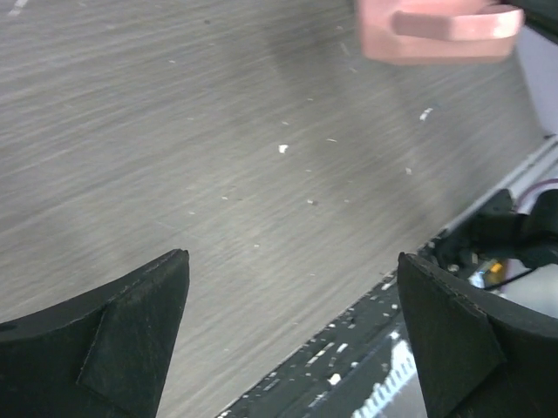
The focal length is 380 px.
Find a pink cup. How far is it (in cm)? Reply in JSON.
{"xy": [417, 32], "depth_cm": 25.5}
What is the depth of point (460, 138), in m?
0.54
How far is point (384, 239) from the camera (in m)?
0.46
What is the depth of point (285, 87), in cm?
39.4
